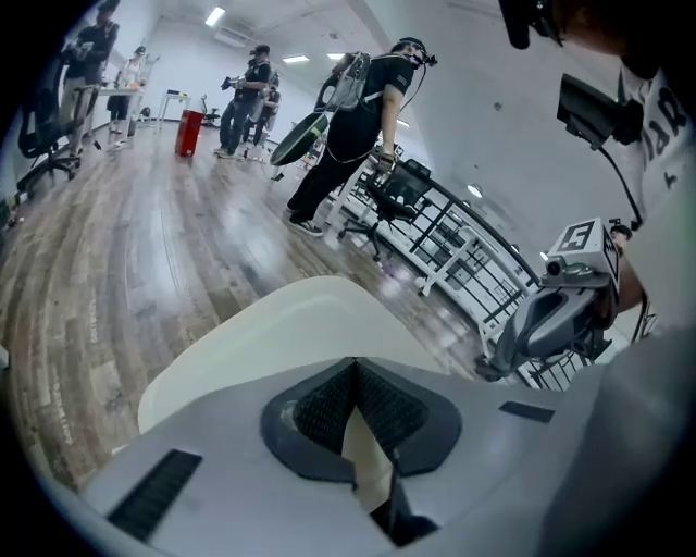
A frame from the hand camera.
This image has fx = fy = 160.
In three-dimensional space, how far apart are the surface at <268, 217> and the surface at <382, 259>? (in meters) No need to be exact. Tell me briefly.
They're about 1.1 meters apart.
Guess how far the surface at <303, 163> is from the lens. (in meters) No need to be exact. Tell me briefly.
3.6 meters from the camera.
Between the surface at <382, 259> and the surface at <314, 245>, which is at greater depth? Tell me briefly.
Farther: the surface at <382, 259>
